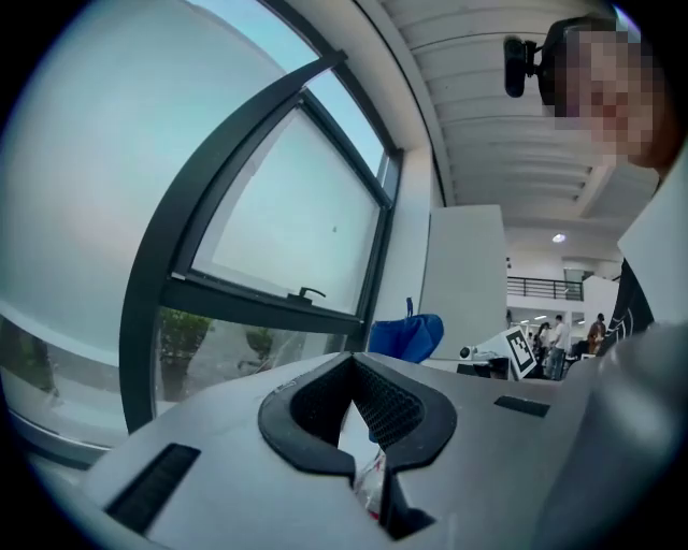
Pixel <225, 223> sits 39.7 cm from the camera.
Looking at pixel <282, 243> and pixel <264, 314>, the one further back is pixel <282, 243>.
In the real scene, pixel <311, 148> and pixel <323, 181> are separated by 15.1 cm, point to point.
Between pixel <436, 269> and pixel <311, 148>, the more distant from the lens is pixel <436, 269>.
